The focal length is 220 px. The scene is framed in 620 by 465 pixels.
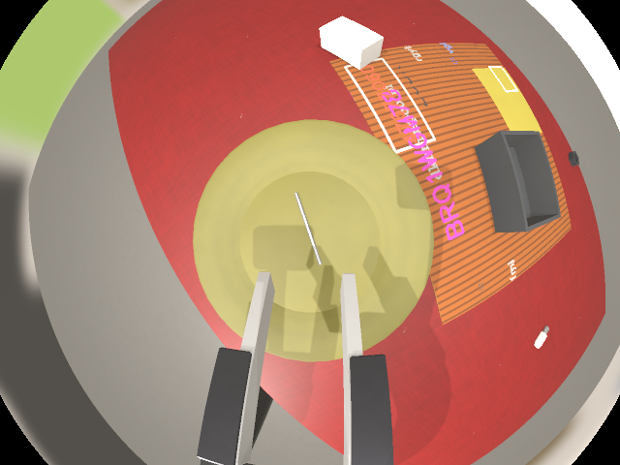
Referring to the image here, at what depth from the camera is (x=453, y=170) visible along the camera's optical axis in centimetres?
20.4

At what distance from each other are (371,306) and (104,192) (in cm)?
191.1

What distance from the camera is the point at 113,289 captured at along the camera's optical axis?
1097 millimetres

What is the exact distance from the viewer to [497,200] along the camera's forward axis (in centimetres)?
18.2

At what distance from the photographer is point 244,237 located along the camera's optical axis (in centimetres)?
22.7

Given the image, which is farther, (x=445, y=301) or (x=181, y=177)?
(x=181, y=177)

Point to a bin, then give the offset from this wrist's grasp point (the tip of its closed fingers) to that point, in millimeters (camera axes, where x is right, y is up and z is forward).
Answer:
(508, 182), offset (210, 87, 8)

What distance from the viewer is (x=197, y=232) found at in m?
0.220

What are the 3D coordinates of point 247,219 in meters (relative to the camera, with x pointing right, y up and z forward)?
(-0.067, 0.014, 0.227)

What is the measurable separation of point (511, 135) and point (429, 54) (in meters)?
0.167

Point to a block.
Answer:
(351, 42)

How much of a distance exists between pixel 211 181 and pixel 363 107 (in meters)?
0.191

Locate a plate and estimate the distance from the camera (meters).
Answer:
(346, 225), 0.215 meters

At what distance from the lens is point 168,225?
24.6 centimetres

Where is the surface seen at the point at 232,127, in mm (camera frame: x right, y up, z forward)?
(-95, 129, 235)

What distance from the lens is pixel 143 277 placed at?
1.050 meters

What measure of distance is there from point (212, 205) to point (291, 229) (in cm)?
9.1

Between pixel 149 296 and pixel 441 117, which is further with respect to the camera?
pixel 149 296

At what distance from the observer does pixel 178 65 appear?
252 mm
